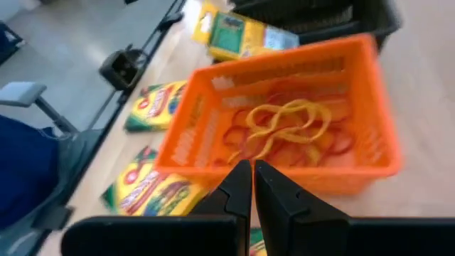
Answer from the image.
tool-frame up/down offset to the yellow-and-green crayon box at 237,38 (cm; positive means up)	6
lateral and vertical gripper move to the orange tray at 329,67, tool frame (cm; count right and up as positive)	8, 4
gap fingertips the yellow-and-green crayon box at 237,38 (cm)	21
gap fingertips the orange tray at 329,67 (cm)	14
